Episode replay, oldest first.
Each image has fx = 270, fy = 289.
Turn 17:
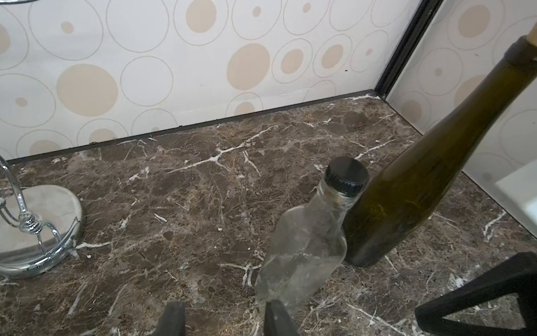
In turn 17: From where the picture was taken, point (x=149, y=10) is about 16.8 inches away.
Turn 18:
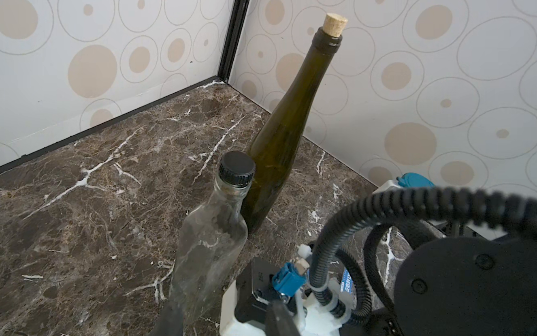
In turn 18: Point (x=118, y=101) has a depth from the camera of 22.8 inches.
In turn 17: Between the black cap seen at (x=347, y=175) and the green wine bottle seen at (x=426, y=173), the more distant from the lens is the green wine bottle.
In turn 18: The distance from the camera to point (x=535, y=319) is 4.8 inches.
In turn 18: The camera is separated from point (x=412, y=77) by 25.7 inches.
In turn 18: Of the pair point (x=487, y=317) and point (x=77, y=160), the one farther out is point (x=77, y=160).
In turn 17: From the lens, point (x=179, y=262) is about 15.9 inches away.
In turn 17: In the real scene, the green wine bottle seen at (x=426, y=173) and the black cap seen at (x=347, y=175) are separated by 6.7 inches, point to point.
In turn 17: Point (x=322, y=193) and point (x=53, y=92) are 19.7 inches apart.
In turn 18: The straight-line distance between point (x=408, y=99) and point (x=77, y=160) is 28.1 inches.
